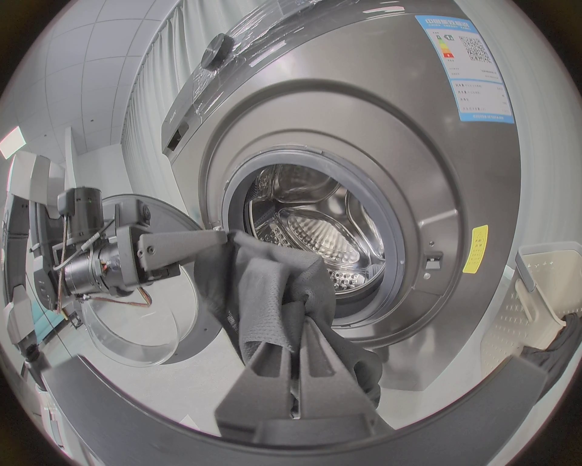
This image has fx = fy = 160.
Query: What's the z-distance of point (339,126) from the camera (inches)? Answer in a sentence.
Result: Along the camera's viewing axis, point (339,126) is 5.4 inches out.
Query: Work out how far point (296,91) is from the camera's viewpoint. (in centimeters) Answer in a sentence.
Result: The z-distance from the camera to point (296,91) is 13.3 centimeters.
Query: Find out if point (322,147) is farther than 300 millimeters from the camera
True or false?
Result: false
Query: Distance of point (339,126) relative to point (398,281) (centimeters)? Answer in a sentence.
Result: Point (339,126) lies at a distance from point (398,281) of about 19.0 centimeters.
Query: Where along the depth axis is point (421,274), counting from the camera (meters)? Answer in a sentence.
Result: From the lens, point (421,274) is about 0.150 meters away.
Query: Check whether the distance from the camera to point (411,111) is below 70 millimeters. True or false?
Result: false
